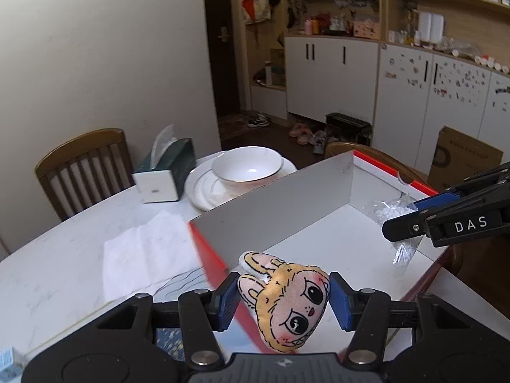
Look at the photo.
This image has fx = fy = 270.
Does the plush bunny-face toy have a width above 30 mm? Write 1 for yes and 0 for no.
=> 1
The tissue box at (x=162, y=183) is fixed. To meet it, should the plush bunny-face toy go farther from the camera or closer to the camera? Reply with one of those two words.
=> farther
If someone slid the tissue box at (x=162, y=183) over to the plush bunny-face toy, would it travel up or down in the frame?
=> down
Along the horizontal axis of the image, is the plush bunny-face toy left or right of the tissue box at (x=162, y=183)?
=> right
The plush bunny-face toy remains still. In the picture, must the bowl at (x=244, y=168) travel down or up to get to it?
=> down
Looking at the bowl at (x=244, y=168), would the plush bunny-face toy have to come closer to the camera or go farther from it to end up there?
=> farther
